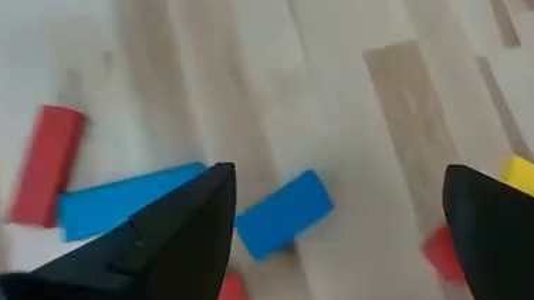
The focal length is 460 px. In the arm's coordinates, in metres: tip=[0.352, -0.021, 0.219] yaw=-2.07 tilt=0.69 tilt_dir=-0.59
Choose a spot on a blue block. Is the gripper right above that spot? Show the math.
Blue block: pixel (283, 213)
Where the gripper would land: (296, 233)
Offset right in the picture ≈ -0.008 m
Offset up in the picture ≈ 0.012 m
Picture right, in the arm's axes = (cos(yaw), sin(yaw)) = (cos(-2.07), sin(-2.07)) = (-0.479, -0.878)
Picture up, in the arm's axes = (-sin(yaw), cos(yaw)) = (0.878, -0.479)
Move = offset right × picture right + offset up × picture up = -0.008 × (-0.479, -0.878) + 0.012 × (0.878, -0.479) = (0.014, 0.001) m
Goal = tip + move = (0.352, -0.021) + (0.014, 0.001) = (0.366, -0.020) m
Distance to move = √(0.014² + 0.001²) = 0.014 m
Lined up (within 0.02 m)? 0.014 < 0.02, so yes
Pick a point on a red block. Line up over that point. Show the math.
Red block: pixel (48, 164)
Where the gripper would land: (296, 233)
Offset right in the picture ≈ -0.155 m
Offset up in the picture ≈ 0.042 m
Picture right, in the arm's axes = (cos(yaw), sin(yaw)) = (cos(-2.07), sin(-2.07)) = (-0.479, -0.878)
Picture up, in the arm's axes = (-sin(yaw), cos(yaw)) = (0.878, -0.479)
Move = offset right × picture right + offset up × picture up = -0.155 × (-0.479, -0.878) + 0.042 × (0.878, -0.479) = (0.111, 0.116) m
Goal = tip + move = (0.352, -0.021) + (0.111, 0.116) = (0.463, 0.095) m
Distance to move = √(0.111² + 0.116²) = 0.161 m
Lined up to begin with (within 0.02 m)? 0.161 ≥ 0.02, so no
